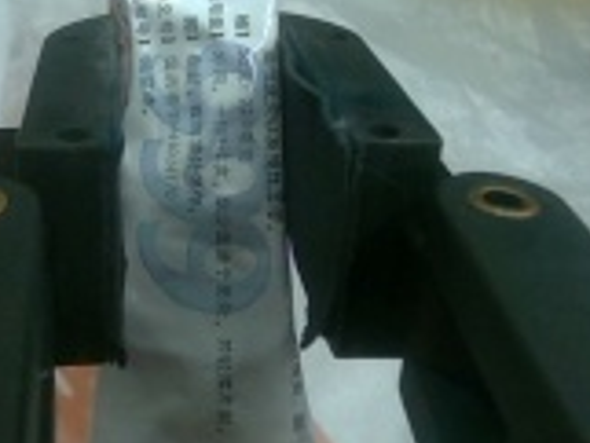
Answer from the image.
Question: From where this photo was taken, how far away is the ointment tube at (x=192, y=45) (mm)?
Answer: 88 millimeters

Question: From where this photo was taken, how far away is point (x=141, y=221) (mm)?
Answer: 97 millimeters

Question: From where this photo was taken, how far away is point (x=426, y=38) (mm)?
Answer: 328 millimeters

